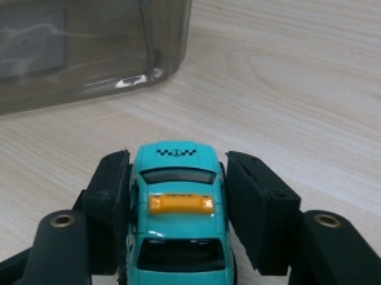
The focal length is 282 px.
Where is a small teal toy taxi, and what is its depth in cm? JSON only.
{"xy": [178, 218], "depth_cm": 8.0}
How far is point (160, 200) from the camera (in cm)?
8.2
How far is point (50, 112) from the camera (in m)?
0.160
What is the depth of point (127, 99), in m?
0.161
